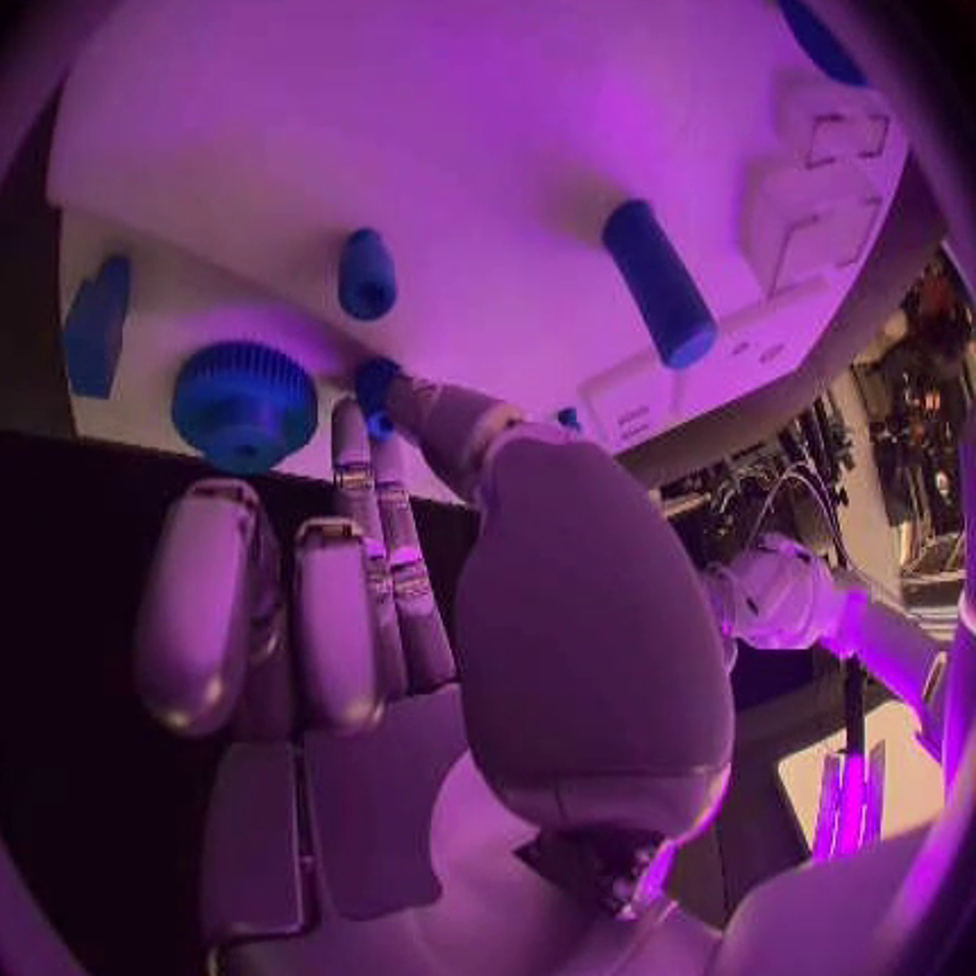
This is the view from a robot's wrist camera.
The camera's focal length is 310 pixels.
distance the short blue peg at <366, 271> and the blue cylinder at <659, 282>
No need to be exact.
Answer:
Approximately 7 centimeters
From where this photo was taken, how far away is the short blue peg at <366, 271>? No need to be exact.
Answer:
Approximately 6 centimeters
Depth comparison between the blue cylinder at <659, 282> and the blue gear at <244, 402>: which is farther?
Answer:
The blue gear
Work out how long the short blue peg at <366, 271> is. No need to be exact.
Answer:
Approximately 2 centimeters
